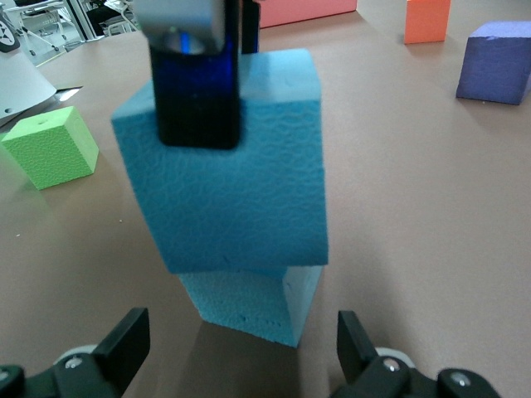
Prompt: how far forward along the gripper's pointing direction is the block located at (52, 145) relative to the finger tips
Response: 17.1 cm.

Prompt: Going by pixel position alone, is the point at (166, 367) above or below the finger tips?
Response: Below.

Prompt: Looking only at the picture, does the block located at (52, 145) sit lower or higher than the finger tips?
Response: Higher.

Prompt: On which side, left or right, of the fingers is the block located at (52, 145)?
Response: Left.

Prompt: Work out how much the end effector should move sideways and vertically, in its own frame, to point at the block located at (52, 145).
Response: Left: 20.4 cm, then up: 9.6 cm.

